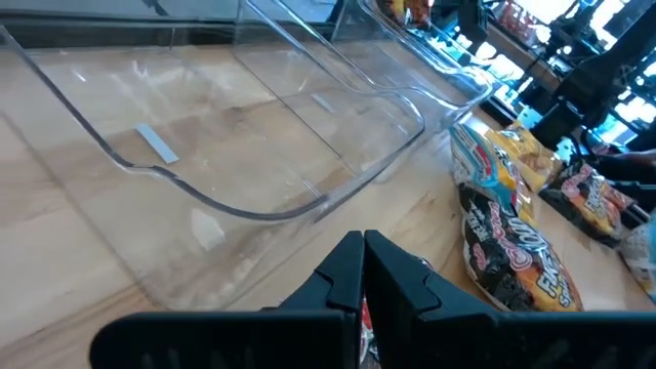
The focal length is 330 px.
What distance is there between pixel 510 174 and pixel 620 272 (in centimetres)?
29.3

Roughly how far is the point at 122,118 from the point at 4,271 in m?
0.124

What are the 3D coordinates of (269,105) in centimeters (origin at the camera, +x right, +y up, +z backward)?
(-6.2, 8.3, -33.3)

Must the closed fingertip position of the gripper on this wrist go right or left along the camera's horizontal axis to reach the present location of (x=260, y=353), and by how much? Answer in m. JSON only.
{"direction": "left", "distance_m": 0.018}

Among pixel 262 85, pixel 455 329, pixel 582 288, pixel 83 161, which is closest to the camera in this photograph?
pixel 455 329

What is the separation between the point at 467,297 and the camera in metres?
0.063

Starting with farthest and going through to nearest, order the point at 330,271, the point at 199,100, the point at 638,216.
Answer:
the point at 638,216 > the point at 199,100 > the point at 330,271

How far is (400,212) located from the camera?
0.317 meters

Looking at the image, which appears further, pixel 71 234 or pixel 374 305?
pixel 71 234

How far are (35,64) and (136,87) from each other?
0.062 metres

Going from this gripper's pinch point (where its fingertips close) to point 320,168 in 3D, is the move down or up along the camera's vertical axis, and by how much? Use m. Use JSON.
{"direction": "up", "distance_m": 0.036}

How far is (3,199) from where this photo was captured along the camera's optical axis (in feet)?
0.545

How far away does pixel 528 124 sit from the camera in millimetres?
650

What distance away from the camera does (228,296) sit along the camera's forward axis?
188 millimetres

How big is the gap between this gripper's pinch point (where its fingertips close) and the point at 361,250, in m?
0.022

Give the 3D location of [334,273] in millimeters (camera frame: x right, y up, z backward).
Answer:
(1, -19, -74)

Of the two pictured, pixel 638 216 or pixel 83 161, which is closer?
pixel 83 161

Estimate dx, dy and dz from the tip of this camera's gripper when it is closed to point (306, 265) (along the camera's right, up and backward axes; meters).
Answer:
(-0.026, -0.035, -0.118)

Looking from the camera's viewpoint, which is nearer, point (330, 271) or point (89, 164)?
point (330, 271)

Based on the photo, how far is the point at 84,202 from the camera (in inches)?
7.26

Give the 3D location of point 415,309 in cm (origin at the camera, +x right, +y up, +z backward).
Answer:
(1.5, -2.2, -5.9)

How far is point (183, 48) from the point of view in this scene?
0.329 m

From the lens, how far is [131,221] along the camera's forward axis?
0.622 feet

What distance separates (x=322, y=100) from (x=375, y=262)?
1.073 ft

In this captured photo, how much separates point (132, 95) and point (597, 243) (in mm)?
621

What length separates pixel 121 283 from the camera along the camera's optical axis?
6.55 inches

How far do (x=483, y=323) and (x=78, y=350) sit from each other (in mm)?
172
